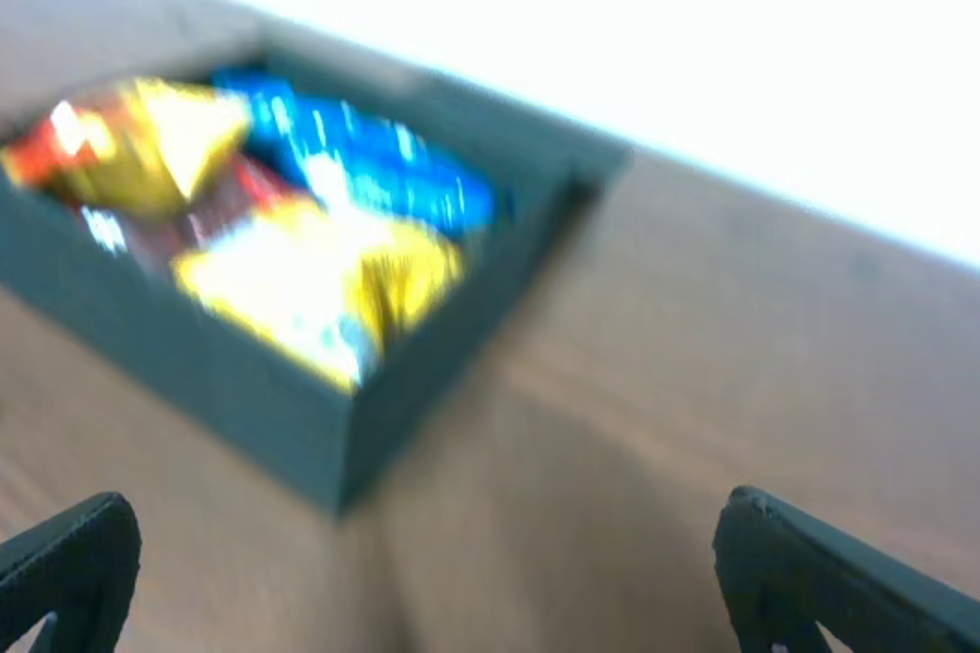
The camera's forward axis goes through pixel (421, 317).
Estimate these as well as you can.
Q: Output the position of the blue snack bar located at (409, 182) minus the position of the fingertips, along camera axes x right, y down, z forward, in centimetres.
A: (-0.6, -10.4, 21.3)
